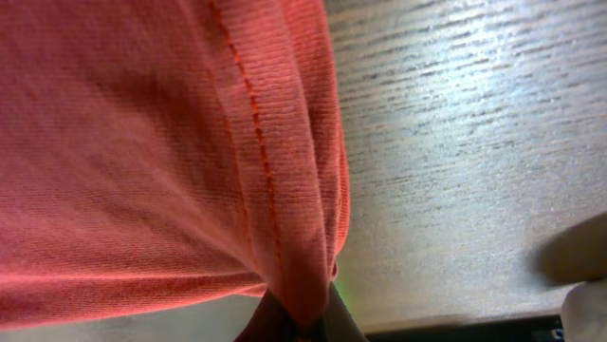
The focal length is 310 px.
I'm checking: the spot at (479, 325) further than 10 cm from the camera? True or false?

true

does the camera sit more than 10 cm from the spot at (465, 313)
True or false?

true

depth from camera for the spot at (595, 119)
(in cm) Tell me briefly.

Measured from the camera, the spot at (595, 119) is 7.6 cm away.

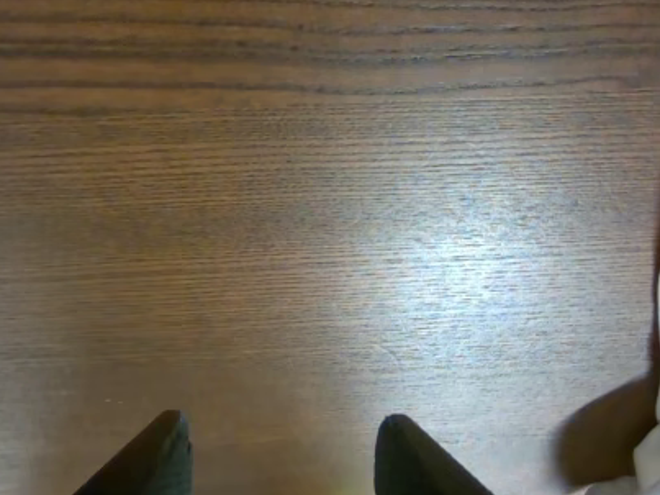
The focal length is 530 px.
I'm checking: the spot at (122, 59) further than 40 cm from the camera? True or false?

false

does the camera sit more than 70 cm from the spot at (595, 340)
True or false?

false

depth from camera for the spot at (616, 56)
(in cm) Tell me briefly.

Measured from the camera, the spot at (616, 56) is 20.0 cm away.

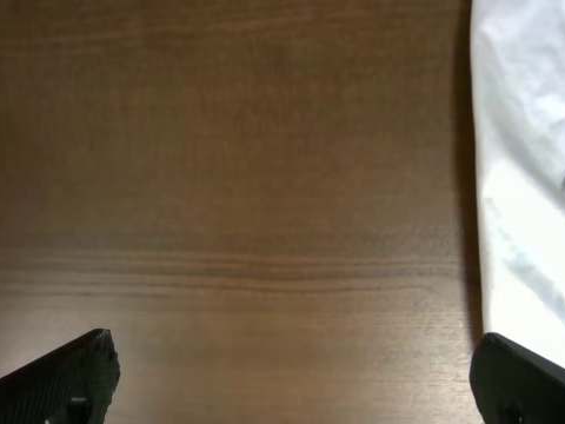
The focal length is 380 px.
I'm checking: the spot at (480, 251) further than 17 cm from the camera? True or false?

true

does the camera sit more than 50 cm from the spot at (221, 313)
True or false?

false

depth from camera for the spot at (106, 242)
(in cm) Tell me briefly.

Measured from the camera, the spot at (106, 242) is 28.3 cm away.

